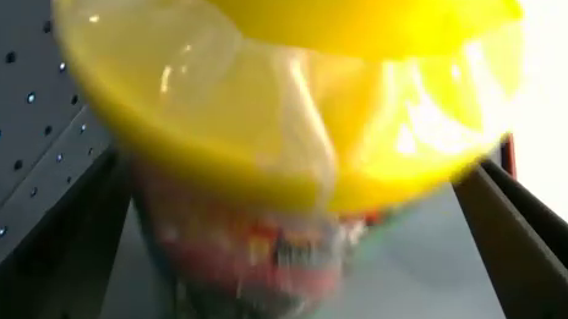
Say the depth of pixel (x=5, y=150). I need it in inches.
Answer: 7 in
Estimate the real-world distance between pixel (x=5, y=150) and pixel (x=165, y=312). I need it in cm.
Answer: 12 cm
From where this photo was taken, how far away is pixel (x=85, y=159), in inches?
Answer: 10 in
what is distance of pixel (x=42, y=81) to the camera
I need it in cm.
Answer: 20 cm
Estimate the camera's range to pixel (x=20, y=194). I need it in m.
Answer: 0.20 m
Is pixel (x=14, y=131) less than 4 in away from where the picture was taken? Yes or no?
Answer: no
